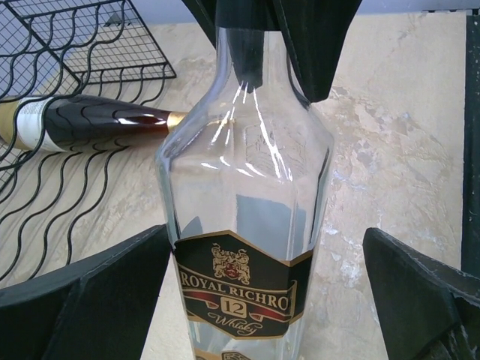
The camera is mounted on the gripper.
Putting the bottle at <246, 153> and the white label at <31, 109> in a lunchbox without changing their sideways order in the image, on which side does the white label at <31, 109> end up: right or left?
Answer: Left
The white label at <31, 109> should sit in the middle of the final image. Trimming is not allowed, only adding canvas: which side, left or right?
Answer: Left
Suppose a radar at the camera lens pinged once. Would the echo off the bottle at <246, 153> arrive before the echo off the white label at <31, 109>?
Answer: Yes
